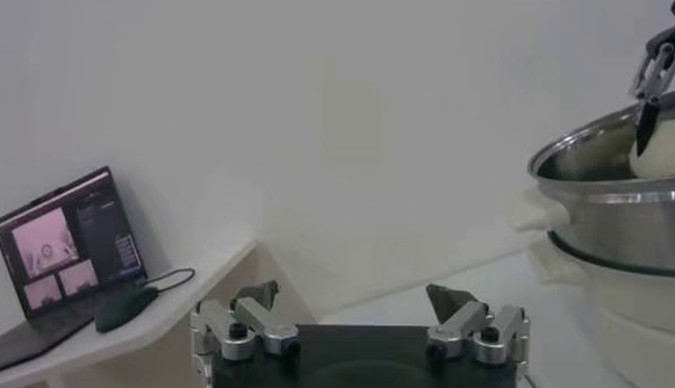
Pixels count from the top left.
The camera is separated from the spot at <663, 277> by 27.0 cm.
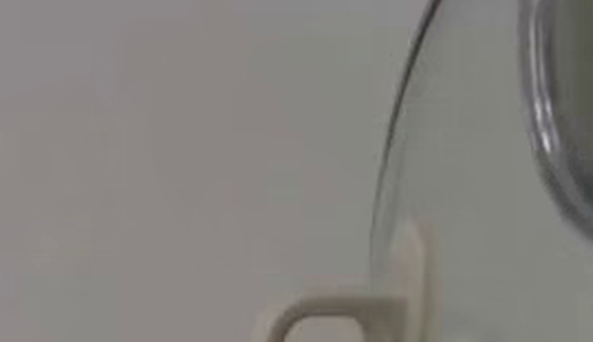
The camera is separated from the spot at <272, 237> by 58.1 cm.
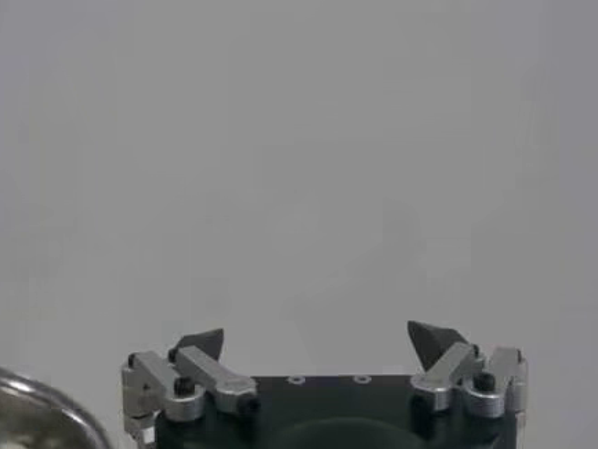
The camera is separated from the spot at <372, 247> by 52.3 cm.
